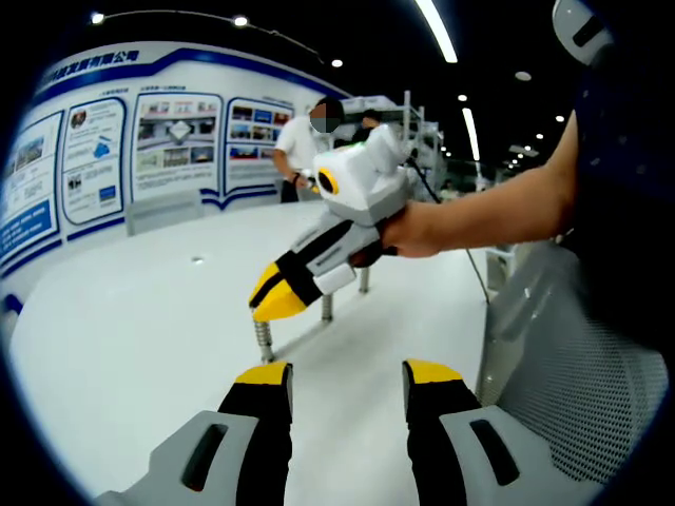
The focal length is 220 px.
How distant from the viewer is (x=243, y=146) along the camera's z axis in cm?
208.7

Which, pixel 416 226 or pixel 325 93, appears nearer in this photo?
pixel 416 226

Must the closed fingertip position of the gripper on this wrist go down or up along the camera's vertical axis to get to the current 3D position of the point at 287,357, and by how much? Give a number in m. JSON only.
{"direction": "down", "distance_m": 0.055}

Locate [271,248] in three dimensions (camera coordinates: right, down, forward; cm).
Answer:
(-18.9, -2.8, 57.5)

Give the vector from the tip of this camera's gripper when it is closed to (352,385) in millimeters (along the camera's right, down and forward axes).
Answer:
(7, 70, 85)

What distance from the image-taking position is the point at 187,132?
149.8 centimetres

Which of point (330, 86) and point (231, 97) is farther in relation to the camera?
point (330, 86)

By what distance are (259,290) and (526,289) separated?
37.7cm

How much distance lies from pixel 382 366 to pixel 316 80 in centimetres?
358.6

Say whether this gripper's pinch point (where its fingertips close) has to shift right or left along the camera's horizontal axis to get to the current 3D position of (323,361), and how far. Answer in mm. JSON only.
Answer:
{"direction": "left", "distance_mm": 25}

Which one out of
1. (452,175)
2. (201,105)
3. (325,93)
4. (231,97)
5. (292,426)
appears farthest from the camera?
(452,175)

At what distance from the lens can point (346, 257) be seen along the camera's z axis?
17.8 cm

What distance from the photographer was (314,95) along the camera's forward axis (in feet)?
8.516

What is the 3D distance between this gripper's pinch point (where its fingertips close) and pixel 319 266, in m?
0.090

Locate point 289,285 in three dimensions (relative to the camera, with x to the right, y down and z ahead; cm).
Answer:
(-4.5, 2.2, 18.4)

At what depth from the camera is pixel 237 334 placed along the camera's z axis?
0.257 meters

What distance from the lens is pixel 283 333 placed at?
270 mm

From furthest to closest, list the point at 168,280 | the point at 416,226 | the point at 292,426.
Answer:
the point at 168,280 > the point at 416,226 > the point at 292,426

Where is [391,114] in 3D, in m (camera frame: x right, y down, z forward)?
(0.555, -1.627, 2.098)

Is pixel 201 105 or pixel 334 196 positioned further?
pixel 201 105

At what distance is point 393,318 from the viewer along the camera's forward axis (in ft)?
1.026

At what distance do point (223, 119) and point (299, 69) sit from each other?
4.491ft

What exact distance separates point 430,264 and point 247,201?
2388mm

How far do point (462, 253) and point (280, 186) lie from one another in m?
2.548

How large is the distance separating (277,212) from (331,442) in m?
1.061

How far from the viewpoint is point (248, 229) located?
0.758 m

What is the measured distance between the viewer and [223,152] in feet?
6.293
